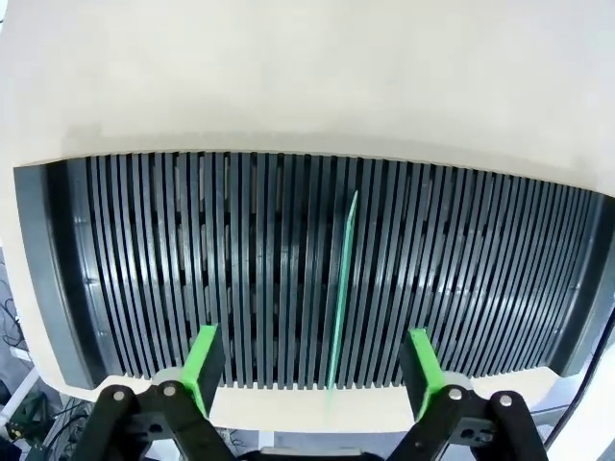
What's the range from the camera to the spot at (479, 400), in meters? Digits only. 0.09
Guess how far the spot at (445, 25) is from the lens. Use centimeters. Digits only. 19
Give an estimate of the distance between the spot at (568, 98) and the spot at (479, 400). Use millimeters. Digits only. 267
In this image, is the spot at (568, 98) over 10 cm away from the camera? yes
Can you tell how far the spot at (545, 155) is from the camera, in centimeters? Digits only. 23
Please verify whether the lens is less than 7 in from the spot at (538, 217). no
